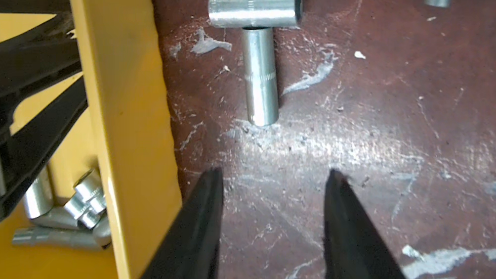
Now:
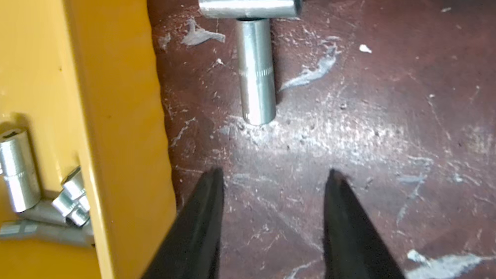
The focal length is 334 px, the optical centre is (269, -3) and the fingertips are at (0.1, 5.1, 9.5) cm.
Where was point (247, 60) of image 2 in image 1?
[252, 66]
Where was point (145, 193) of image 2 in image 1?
[157, 191]
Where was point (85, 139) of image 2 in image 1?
[104, 142]
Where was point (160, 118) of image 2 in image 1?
[167, 123]
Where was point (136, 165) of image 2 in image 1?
[149, 164]
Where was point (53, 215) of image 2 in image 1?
[65, 219]
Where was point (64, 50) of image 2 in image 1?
[86, 61]
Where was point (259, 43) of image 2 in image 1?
[263, 51]
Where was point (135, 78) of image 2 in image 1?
[145, 86]
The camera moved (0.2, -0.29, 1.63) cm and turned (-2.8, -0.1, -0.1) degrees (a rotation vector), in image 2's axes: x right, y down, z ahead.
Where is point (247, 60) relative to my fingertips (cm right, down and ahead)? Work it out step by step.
Same point in image 1: (252, 66)
Lens distortion: small
Corrected for the turn = (252, 66) rotated by (2.8, 0.1, 0.1) degrees = (253, 49)
Parallax in y = 49 - 60 = -11 px
Pixels from centre = 49 - (-3) = 52 px
Depth = (focal length * move down - pixels from centre * move ahead) / parallax = (334 * (-0.29) - 52 * 1.63) / (-11) = (-96.86 - 84.76) / (-11) = -181.62 / (-11) = 16.5 cm
Right of the camera: about -1.1 cm
Down from the camera: about 2.9 cm
From the fingertips = (right, down, depth) - fingertips = (-1.1, 2.9, 16.5) - (0.1, 5.1, 9.5) = (-1.2, -2.2, 7.0) cm
Would the fingertips close on that exact spot? no
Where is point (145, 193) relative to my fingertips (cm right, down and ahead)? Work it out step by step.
Same point in image 1: (157, 191)
Lens distortion: small
Corrected for the turn = (157, 191) rotated by (2.8, 0.1, 0.1) degrees = (160, 169)
Parallax in y = 169 - 193 = -24 px
Pixels from centre = 169 - (-3) = 172 px
Depth = (focal length * move down - pixels from centre * move ahead) / parallax = (334 * (-0.29) - 172 * 1.63) / (-24) = (-96.86 - 280.36) / (-24) = -377.22 / (-24) = 15.7 cm
Right of the camera: about -5.8 cm
Down from the camera: about 8.6 cm
From the fingertips = (right, down, depth) - fingertips = (-5.8, 8.6, 15.7) - (0.1, 5.1, 9.5) = (-5.9, 3.5, 6.2) cm
Would the fingertips close on that exact spot? no
